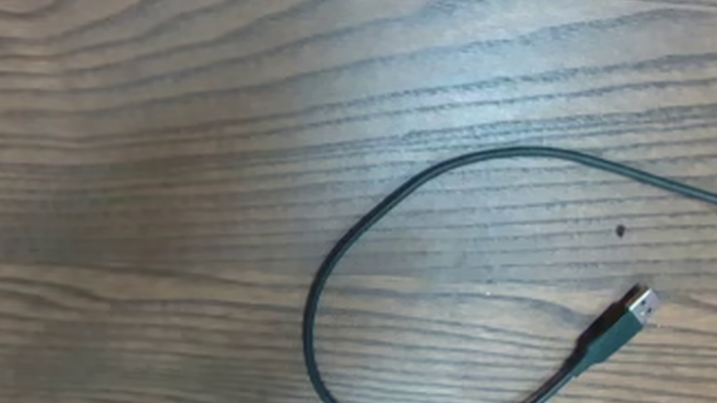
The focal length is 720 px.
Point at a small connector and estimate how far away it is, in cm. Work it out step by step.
Pixel: (627, 313)
Edge pixels: (572, 371), (653, 290)
Size in the image = sqrt((653 - 572)**2 + (371 - 290)**2) = 115 px
Actual size ~ 5.0 cm
Distance from the camera = focal length * actual size / size in the image = 720 * 5.0 / 115 = 31.3 cm
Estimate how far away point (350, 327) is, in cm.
30.5
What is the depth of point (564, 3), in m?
0.291
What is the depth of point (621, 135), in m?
0.302
